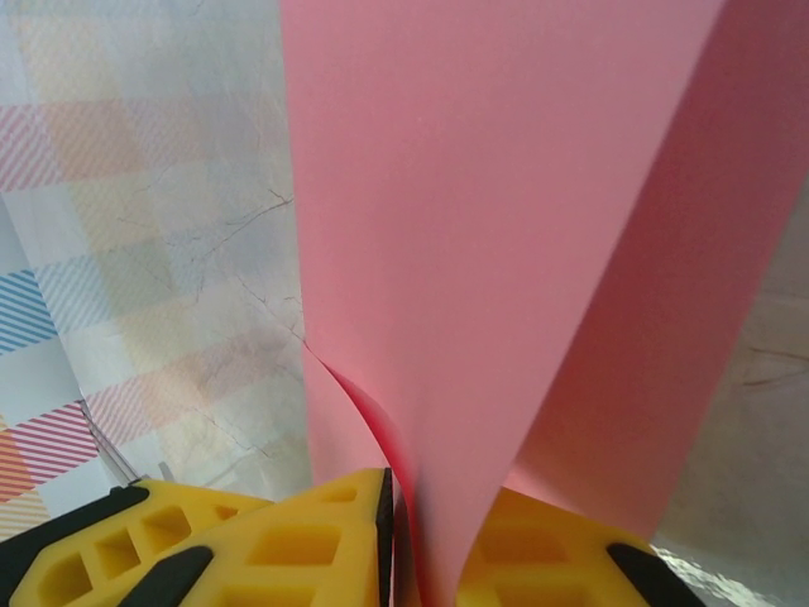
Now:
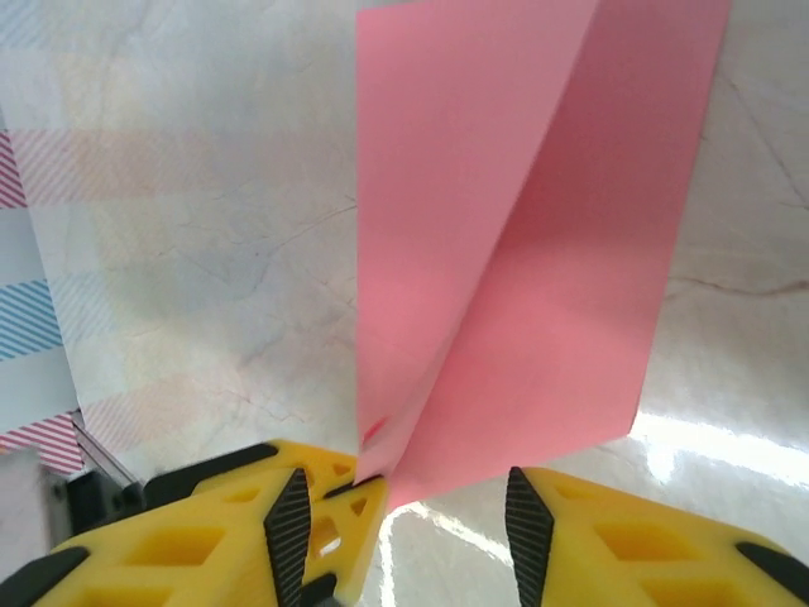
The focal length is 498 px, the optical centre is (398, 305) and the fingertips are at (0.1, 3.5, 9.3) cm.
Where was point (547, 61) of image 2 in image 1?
out of view
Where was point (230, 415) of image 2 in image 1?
[200, 434]
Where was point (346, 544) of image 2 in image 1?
out of view
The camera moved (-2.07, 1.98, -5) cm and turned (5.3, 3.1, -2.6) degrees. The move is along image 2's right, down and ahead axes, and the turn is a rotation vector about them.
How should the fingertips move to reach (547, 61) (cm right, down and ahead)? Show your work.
Match in image 1: out of view, so can't triangulate
Depth ~ 11.8 cm
Right of the camera = (x - centre x) * depth / focal length = (547 - 398) * 11.8 / 498 = 3.5 cm
Down from the camera = (y - centre y) * depth / focal length = (61 - 305) * 11.8 / 498 = -5.8 cm
From the fingertips = (right, down, depth) - fingertips = (3.5, -5.8, 11.8) - (0.1, 3.5, 9.3) = (3.4, -9.3, 2.5) cm
Would closing now pinch that exact spot? no
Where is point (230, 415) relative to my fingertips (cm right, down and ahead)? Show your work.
Match in image 1: (200, 434)
Lens distortion: small
Corrected for the turn = (200, 434) rotated by (-5.3, -3.1, 2.6) degrees = (155, 478)
Disparity in x = 155 - 230 = -75 px
Pixels from centre = 155 - 398 = -243 px
Depth = (focal length * move right - pixels from centre * move ahead) / disparity = (498 * (-2.07) - (-243) * (-5)) / (-75) = (-1030.86 - 1215) / (-75) = -2245.86 / (-75) = 29.9 cm
Right of the camera = (x - centre x) * depth / focal length = (230 - 398) * 29.9 / 498 = -10.1 cm
Down from the camera = (y - centre y) * depth / focal length = (415 - 305) * 29.9 / 498 = 6.6 cm
From the fingertips = (right, down, depth) - fingertips = (-10.1, 6.6, 29.9) - (0.1, 3.5, 9.3) = (-10.2, 3.1, 20.6) cm
Would closing now pinch that exact spot? no
